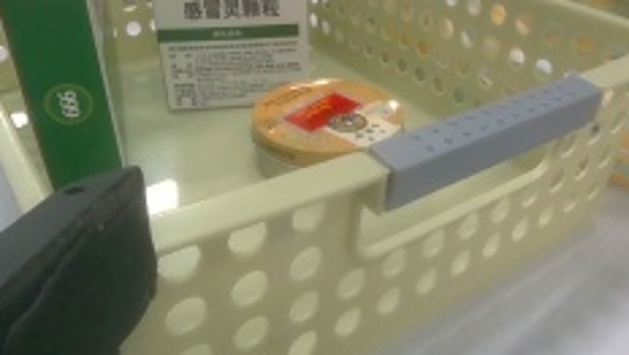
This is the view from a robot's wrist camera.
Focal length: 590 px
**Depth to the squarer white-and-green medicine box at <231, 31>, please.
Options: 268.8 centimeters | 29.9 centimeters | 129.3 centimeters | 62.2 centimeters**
29.9 centimeters

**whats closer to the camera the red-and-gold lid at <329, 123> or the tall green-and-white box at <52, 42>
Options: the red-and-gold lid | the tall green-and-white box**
the tall green-and-white box

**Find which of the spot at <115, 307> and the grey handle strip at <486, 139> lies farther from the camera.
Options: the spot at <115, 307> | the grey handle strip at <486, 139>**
the grey handle strip at <486, 139>

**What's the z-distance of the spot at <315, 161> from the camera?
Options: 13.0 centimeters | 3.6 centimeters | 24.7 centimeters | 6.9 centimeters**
24.7 centimeters

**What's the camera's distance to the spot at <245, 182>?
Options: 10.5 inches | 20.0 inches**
10.5 inches

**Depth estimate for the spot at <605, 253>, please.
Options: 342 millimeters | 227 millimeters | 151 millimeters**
227 millimeters

